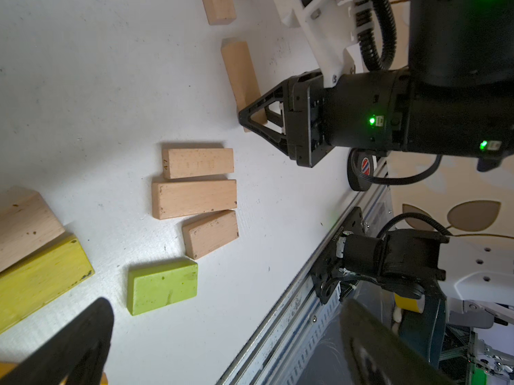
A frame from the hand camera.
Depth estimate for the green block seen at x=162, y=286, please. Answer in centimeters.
19.4 cm

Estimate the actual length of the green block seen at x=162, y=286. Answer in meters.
0.060 m

